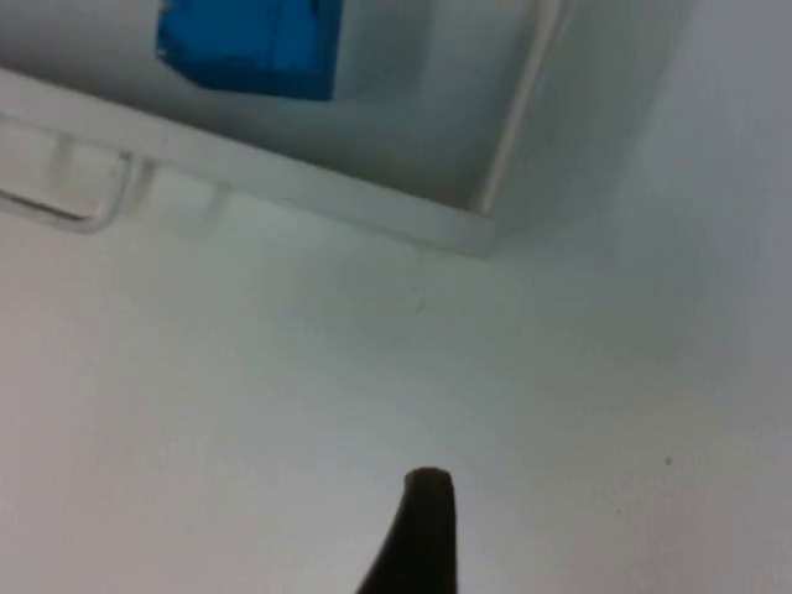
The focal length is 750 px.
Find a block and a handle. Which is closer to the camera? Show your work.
Block: at (248, 46), depth ≈ 24.1 cm
Handle: at (87, 224), depth ≈ 29.7 cm
Comparison: 24.1 < 29.7
Closer: block
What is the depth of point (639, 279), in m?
0.295
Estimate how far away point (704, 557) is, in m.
0.296
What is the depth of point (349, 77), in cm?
29.5
